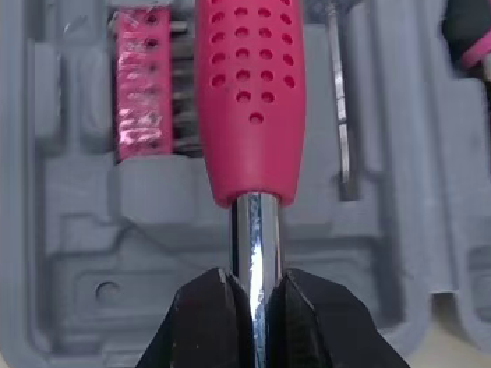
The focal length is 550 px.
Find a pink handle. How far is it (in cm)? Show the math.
Pixel: (248, 56)
Opposite edges: (197, 55), (303, 55)
Size in the image = 303 − 197 = 106 px
Physical size ≈ 2.1 cm
Depth = focal length × physical size ÷ size in the image = 550 × 2.1 ÷ 106 = 10.9 cm
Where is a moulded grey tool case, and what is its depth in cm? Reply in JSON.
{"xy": [99, 237], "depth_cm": 16.1}
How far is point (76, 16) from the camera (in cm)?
17.1
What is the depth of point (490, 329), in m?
0.15
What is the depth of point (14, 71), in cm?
15.9
